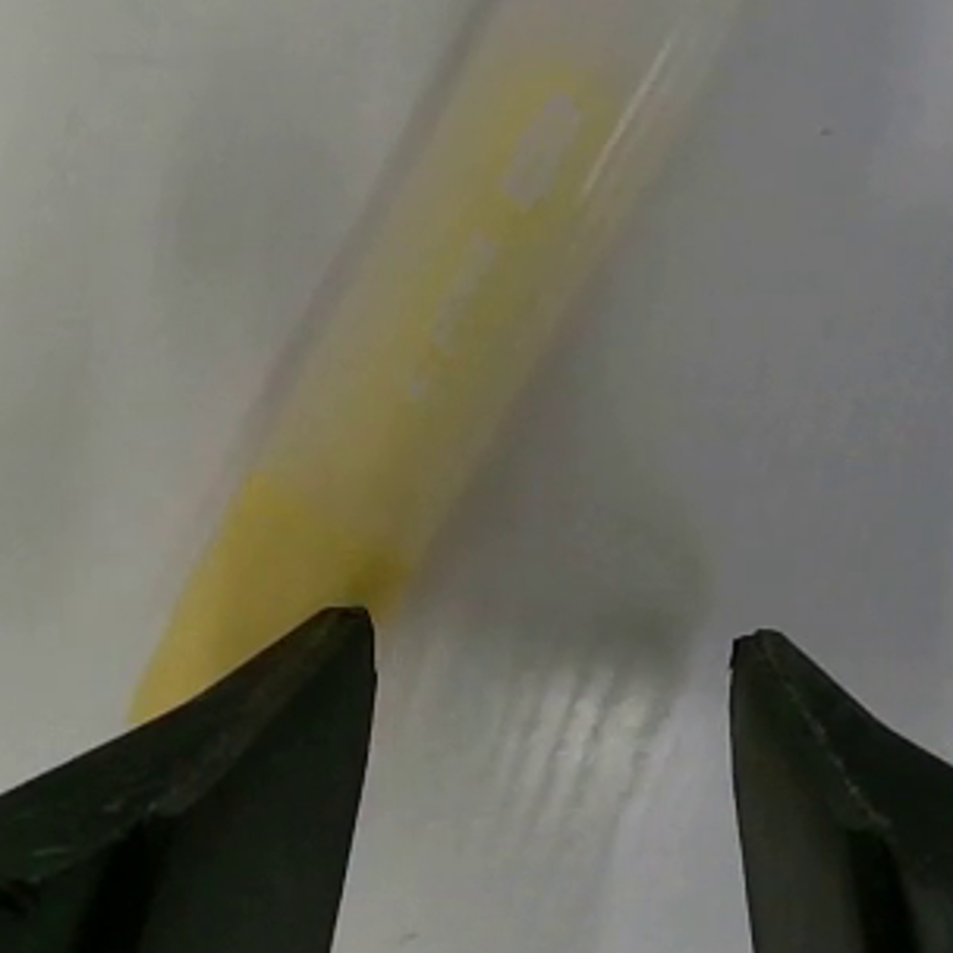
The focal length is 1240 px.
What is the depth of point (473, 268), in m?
0.153
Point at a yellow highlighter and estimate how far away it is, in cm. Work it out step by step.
Pixel: (577, 86)
Endpoints: (353, 273), (527, 374)
Span in pixels = sqrt((527 - 353)^2 + (374 - 273)^2) = 201 px
True span ≈ 2.5 cm
Distance = focal length * true span / span in pixels = 1240 * 2.5 / 201 = 15.4 cm
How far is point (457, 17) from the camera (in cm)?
14.5
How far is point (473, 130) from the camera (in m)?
0.149
